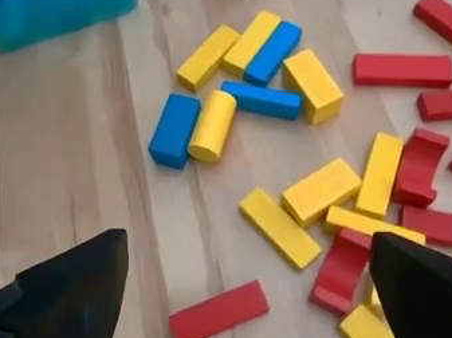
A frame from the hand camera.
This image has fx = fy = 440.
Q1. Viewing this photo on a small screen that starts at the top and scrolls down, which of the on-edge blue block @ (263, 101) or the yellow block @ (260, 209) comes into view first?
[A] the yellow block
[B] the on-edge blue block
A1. B

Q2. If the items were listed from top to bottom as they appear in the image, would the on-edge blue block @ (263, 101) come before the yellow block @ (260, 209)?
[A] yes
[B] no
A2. A

